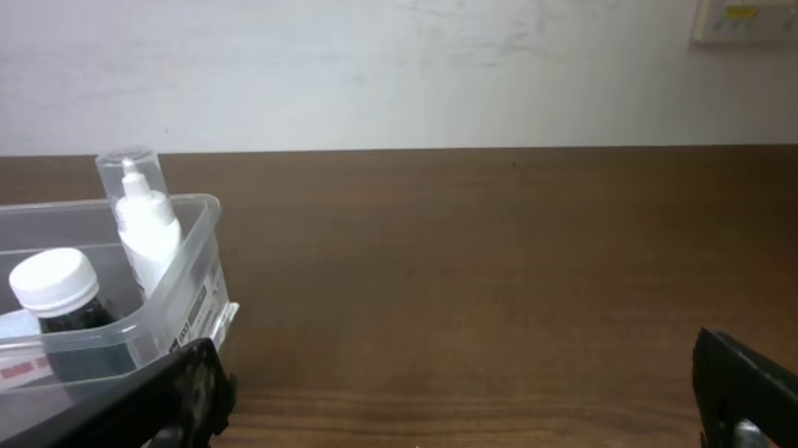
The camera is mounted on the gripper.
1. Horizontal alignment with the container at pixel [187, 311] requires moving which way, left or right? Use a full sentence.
For alignment with the container at pixel [187, 311], the direction of travel is left.
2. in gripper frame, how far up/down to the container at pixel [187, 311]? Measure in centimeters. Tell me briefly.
The gripper should go 9.8 centimetres down.
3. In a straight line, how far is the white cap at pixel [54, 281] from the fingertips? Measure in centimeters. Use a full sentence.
The white cap at pixel [54, 281] lies roughly 21.8 centimetres from the fingertips.
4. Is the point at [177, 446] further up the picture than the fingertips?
No.
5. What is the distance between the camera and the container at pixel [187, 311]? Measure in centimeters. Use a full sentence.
The container at pixel [187, 311] appears at a camera distance of 26.1 centimetres.
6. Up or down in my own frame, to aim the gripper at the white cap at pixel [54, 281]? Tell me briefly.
You'd move down.
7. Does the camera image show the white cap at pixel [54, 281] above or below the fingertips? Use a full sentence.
In the camera image, the white cap at pixel [54, 281] is above the fingertips.
